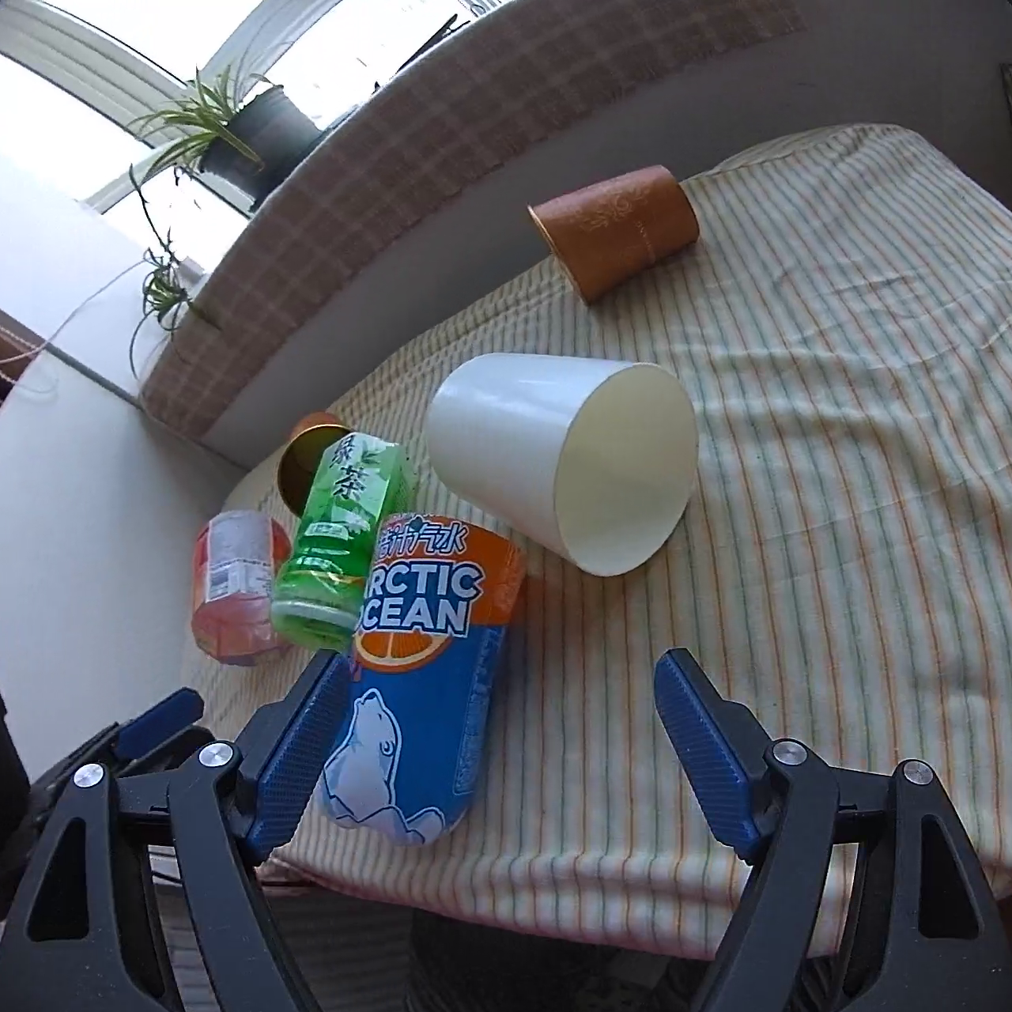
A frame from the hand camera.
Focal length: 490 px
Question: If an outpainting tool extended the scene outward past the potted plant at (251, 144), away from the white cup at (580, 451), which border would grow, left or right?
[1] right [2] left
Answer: 2

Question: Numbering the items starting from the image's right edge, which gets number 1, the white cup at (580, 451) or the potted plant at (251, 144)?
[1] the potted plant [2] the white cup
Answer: 2

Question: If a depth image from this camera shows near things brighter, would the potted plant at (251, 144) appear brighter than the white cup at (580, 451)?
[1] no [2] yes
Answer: 1

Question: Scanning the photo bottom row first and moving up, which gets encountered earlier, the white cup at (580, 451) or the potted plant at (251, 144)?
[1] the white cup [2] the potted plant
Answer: 1

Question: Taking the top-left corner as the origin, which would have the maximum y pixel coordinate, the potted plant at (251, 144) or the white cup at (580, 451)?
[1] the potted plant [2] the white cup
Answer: 2

